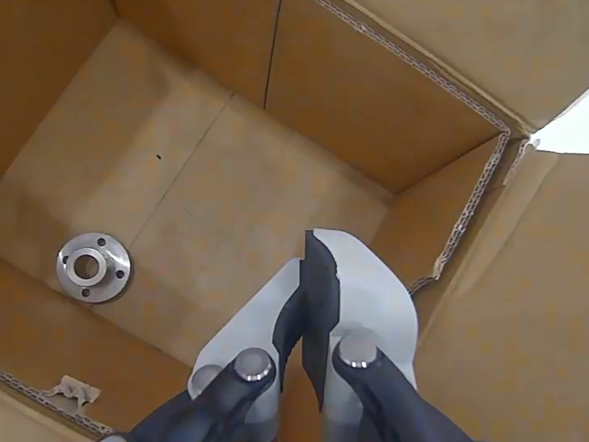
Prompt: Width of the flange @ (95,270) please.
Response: It's about 57 mm across.

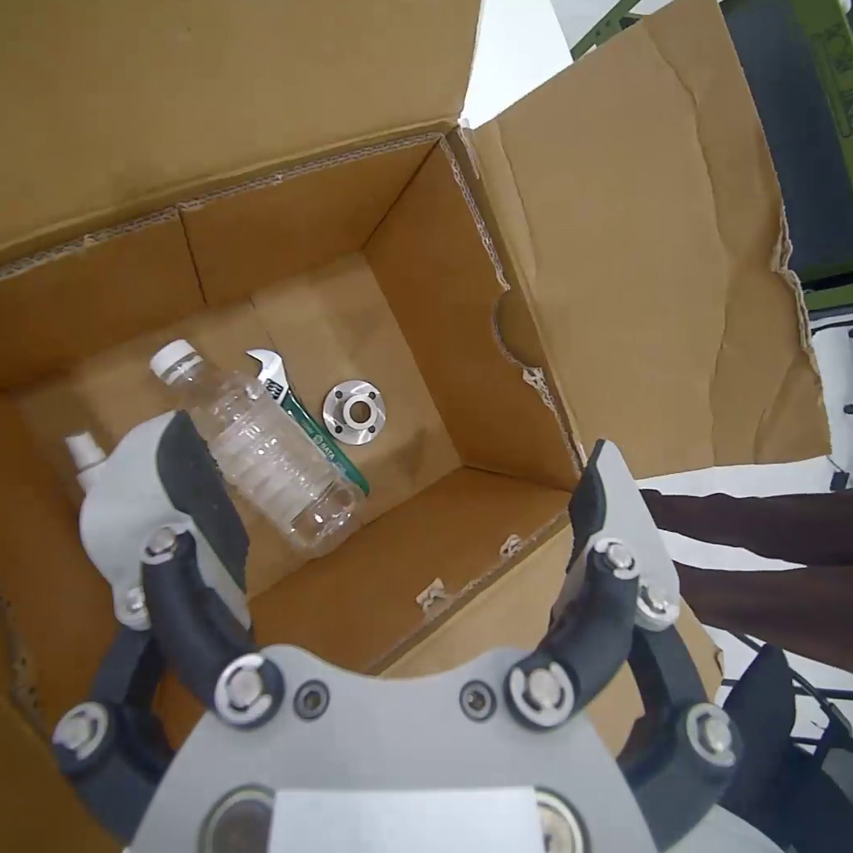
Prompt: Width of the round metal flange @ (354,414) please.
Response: It's about 53 mm across.

